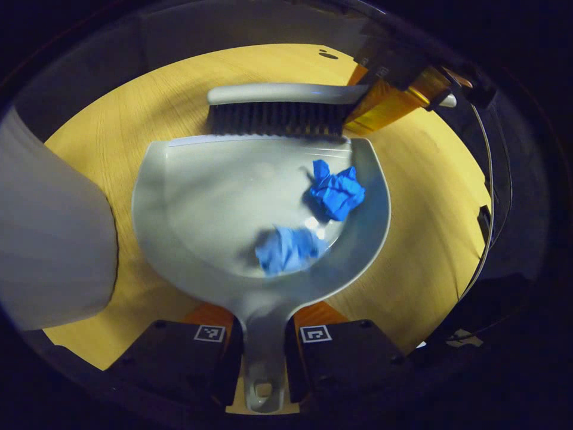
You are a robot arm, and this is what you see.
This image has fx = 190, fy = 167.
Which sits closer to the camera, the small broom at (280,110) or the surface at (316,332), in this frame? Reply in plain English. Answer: Of the surface at (316,332) and the small broom at (280,110), the one nearer the lens is the surface at (316,332).
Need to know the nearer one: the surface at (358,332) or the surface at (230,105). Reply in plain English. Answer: In this photo, of the surface at (358,332) and the surface at (230,105), the one closer to the camera is the surface at (358,332).
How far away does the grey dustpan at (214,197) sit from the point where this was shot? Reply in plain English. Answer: The depth at the grey dustpan at (214,197) is 126 millimeters.
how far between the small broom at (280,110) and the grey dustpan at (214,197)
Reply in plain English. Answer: The small broom at (280,110) and the grey dustpan at (214,197) sit about 90 millimeters from each other.
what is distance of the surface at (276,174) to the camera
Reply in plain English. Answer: From where the picture was taken, the surface at (276,174) is about 135 millimeters away.
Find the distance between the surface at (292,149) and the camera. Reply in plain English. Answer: From the lens, the surface at (292,149) is about 138 millimeters away.
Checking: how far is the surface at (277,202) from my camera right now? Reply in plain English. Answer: The camera's distance to the surface at (277,202) comes out to 133 millimeters.
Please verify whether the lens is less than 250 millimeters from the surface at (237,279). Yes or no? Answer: Yes.
